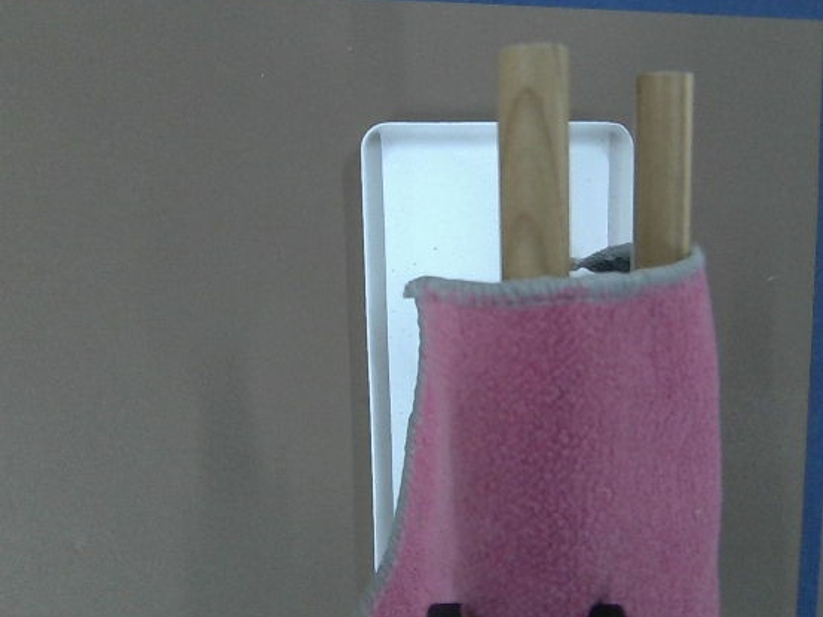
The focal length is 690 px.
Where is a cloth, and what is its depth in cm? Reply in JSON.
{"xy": [559, 492], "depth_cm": 14.6}
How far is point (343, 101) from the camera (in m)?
0.26
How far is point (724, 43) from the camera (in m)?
0.28
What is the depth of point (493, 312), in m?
0.14
